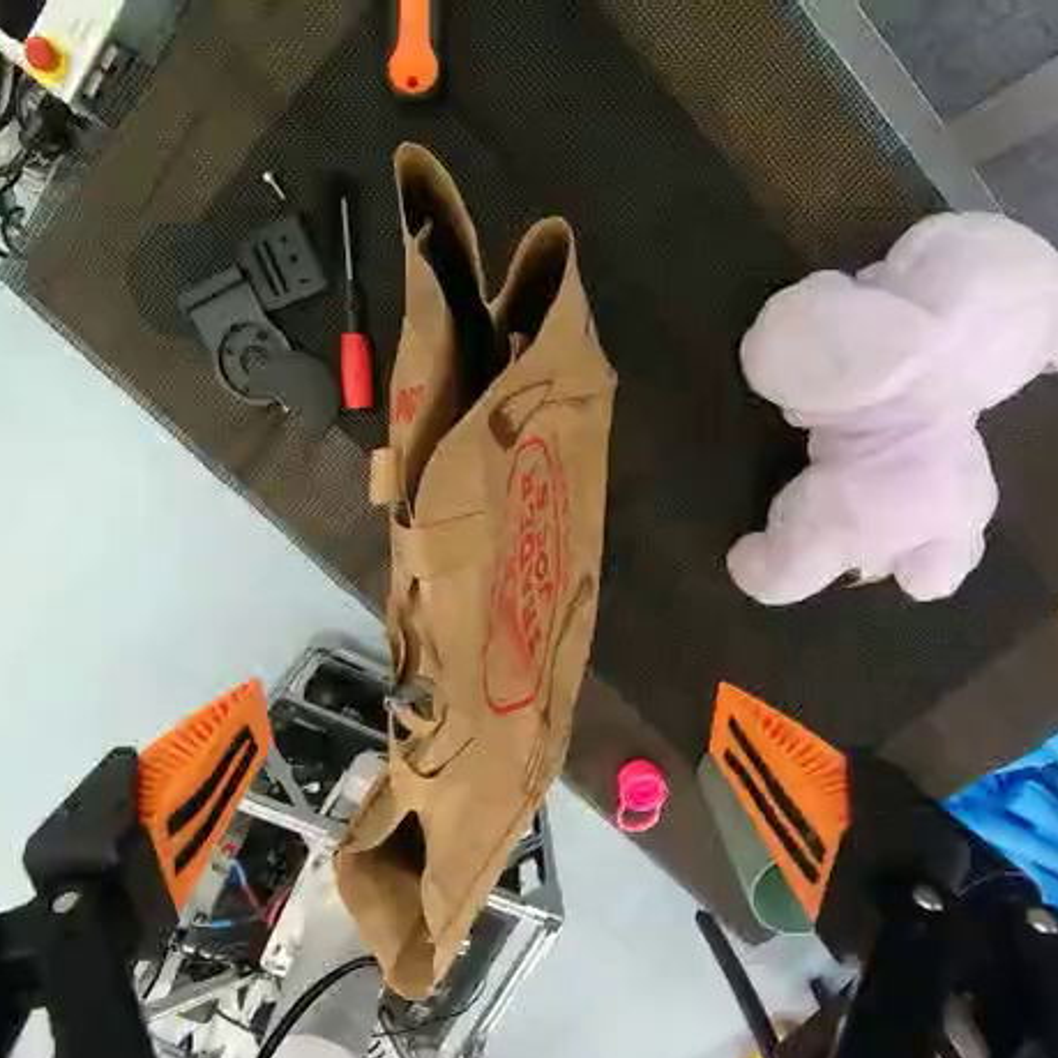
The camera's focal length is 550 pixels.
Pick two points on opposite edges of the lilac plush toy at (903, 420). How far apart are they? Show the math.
Actual size ≈ 20.4 cm
Edge pixels: (747, 332), (990, 469)
Size in the image = √((990 - 747)² + (469 - 332)²) = 279 px
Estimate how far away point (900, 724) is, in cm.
61.0
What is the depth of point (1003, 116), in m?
0.387
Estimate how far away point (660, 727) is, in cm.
61.3
